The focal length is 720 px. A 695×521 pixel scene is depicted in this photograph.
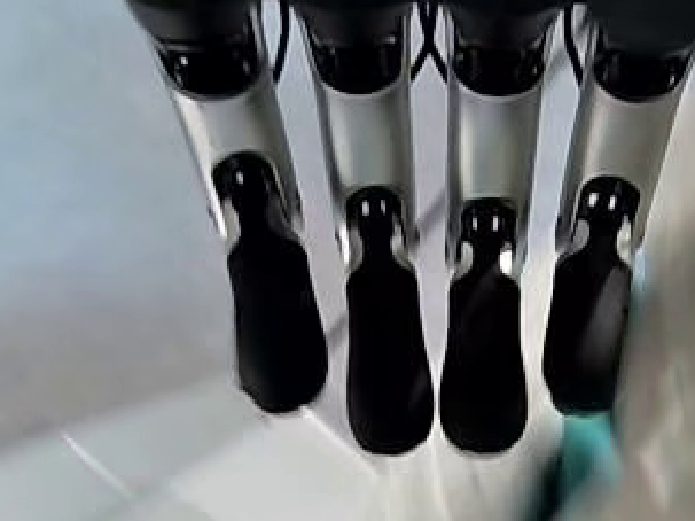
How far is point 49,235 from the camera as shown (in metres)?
0.53

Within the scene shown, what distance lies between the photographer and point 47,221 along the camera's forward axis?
531 mm

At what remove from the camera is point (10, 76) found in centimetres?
54.9

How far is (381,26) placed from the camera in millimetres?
123

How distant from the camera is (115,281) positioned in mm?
519

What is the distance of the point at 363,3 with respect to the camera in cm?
10.5

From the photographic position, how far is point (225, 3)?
112mm

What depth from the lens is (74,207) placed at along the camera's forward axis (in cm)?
53.1
